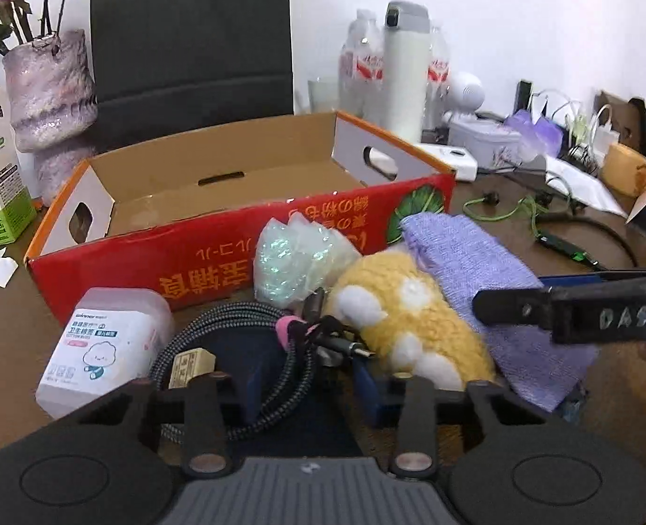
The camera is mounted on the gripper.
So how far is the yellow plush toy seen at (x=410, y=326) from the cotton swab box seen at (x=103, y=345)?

155 millimeters

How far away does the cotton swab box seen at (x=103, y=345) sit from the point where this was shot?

154 millimeters

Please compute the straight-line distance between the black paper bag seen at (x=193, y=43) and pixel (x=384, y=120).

278 millimeters

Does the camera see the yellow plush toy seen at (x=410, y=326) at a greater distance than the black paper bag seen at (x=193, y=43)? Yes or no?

No

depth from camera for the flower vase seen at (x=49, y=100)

296 millimeters

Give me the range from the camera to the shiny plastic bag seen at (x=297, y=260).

187 millimeters

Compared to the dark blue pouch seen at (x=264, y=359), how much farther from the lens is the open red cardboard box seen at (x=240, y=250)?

64 millimeters

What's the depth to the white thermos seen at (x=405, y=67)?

411 millimeters

